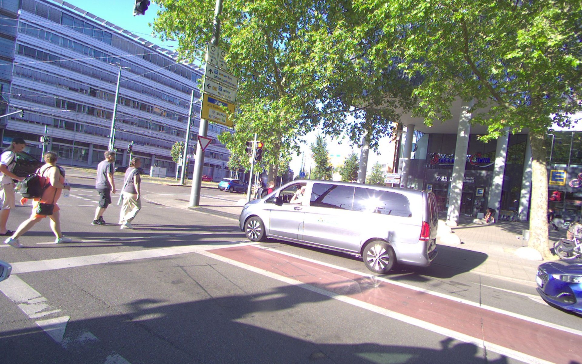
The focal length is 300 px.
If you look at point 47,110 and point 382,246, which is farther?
point 47,110

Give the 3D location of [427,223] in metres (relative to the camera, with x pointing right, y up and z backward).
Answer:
(2.73, -0.64, -6.05)

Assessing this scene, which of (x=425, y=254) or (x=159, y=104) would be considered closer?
(x=425, y=254)

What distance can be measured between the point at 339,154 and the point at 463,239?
35316mm

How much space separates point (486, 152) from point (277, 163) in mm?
38723

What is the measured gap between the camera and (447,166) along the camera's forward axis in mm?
36871

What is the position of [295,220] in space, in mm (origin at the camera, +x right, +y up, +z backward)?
(75, -743, -7535)

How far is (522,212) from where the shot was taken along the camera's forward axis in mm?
31722

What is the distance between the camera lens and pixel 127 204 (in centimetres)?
752

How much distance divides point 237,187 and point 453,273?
27.2m

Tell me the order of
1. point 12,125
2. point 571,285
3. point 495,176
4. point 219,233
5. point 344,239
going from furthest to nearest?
1. point 12,125
2. point 495,176
3. point 219,233
4. point 344,239
5. point 571,285

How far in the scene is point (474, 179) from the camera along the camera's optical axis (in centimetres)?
3117

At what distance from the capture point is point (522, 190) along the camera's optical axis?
32.0 metres

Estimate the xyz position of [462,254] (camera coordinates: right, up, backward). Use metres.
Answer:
(5.46, -1.99, -9.62)

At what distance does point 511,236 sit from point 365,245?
683 inches

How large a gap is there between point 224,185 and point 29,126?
39294 mm

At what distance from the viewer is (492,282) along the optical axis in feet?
22.9

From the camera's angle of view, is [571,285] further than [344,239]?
No

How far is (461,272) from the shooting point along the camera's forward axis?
758 centimetres

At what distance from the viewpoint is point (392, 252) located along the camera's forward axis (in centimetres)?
629

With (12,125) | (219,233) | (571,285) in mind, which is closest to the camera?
(571,285)

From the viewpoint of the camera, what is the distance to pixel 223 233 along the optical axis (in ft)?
29.4

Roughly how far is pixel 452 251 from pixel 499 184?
72.7 ft
